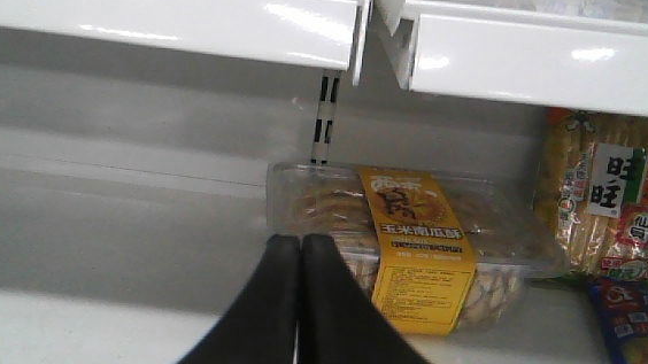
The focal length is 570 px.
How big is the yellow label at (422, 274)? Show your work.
Physical span ≈ 15.2 cm
Edge pixels: (412, 171), (429, 334)
Span in the image = √((429 - 412)² + (334 - 171)²) = 164 px
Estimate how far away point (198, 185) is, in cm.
65.8
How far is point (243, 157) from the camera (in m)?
0.64
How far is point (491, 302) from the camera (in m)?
0.46
